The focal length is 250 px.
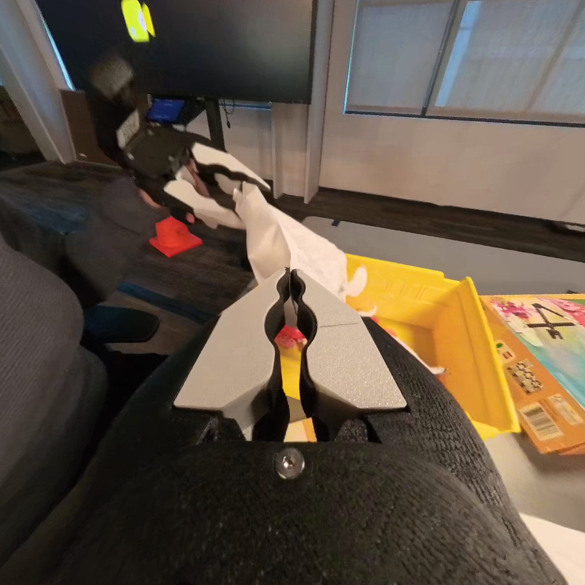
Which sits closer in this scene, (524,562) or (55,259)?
(524,562)

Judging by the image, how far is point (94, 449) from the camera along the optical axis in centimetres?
33.4

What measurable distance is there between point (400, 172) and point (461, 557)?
294.5 cm

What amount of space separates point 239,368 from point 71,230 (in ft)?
9.055

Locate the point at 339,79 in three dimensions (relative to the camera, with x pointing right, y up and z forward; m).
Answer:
(0.430, 1.933, 2.230)

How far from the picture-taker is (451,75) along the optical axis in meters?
2.012

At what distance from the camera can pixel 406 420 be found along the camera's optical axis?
0.201ft

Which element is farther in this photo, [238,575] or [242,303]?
[242,303]

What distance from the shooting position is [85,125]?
10.729 ft

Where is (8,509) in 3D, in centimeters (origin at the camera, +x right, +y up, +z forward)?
(-28.8, -21.9, 24.8)

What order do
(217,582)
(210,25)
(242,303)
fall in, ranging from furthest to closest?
(210,25)
(242,303)
(217,582)

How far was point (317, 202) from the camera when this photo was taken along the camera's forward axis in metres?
2.618

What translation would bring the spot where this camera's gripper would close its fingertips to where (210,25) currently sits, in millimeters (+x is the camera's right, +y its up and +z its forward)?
(-377, 1222, 983)

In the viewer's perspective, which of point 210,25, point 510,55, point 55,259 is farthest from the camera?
point 510,55

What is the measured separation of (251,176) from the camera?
30.0cm

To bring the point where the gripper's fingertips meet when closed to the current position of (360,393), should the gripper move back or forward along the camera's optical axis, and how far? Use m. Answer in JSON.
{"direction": "back", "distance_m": 0.085}

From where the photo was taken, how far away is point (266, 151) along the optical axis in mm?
2784

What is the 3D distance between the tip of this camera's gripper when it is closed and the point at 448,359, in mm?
285

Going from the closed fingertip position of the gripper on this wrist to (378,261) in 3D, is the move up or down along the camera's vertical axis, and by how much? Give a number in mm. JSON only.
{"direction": "up", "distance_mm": 33}

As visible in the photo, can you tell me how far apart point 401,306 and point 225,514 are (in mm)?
401

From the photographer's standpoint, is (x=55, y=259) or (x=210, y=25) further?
(x=210, y=25)

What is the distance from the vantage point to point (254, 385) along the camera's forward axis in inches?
2.76

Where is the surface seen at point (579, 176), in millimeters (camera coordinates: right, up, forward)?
(2383, 961, 2035)

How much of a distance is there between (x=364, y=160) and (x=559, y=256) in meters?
1.817

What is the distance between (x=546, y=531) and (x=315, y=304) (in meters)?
0.284

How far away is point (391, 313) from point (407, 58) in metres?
2.685

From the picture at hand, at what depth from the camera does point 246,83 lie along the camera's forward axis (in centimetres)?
122.2
